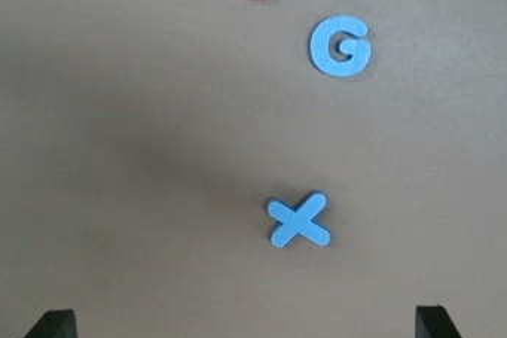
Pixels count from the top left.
Can you tell how far the blue letter at (357, 49) is from the camera (m)? Answer: 0.298
open gripper how much for the blue letter at (357, 49) (m)? Answer: 0.031
